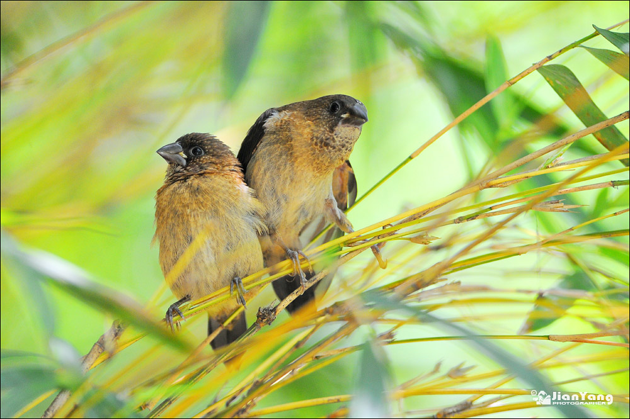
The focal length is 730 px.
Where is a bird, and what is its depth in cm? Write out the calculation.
Location: (303, 179)
Edge pixels: (288, 310), (312, 100)
Size in pixels = sqrt((312 - 288)^2 + (310 - 100)^2) = 211 px
Physical size: about 10.2 cm
Distance = focal length * physical size / size in pixels = 730 * 10.2 / 211 = 35.3 cm
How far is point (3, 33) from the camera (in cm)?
44.2
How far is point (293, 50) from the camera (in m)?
0.49
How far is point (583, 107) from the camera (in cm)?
29.1
